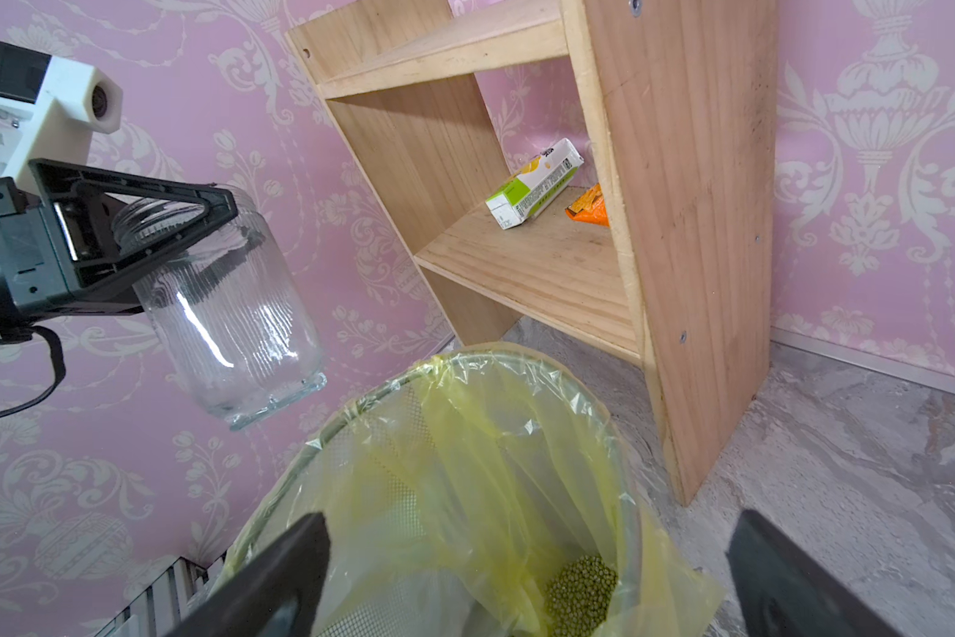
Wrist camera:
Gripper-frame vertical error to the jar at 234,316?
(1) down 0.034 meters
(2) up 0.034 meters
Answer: 1
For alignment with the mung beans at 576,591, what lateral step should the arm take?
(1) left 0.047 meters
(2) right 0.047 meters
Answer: 2
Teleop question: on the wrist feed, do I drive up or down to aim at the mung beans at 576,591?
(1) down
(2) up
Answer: 1
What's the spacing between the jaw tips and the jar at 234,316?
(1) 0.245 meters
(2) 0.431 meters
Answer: 1
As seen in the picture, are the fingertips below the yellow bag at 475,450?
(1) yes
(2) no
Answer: 1
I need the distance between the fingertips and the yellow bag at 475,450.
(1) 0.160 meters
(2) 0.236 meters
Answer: 2
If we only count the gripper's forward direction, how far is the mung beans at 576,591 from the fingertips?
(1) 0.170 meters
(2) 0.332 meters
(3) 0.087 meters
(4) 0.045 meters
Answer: 1
